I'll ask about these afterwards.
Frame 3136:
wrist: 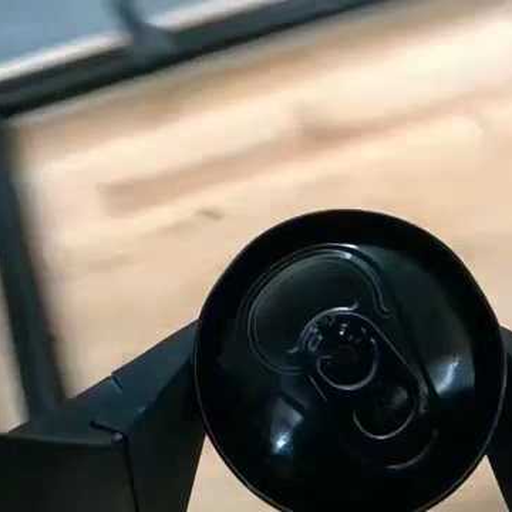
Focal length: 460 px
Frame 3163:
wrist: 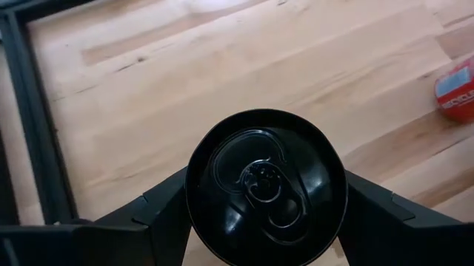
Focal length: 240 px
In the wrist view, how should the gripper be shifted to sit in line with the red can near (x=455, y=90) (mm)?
right 220mm, up 14mm
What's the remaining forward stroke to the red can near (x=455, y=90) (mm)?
158mm
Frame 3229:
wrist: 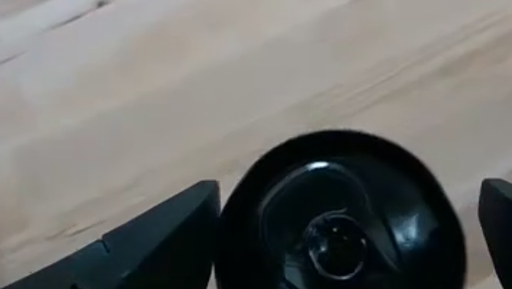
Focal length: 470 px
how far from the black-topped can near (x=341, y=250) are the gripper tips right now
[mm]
22mm
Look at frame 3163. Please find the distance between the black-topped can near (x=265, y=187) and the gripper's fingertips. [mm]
26mm
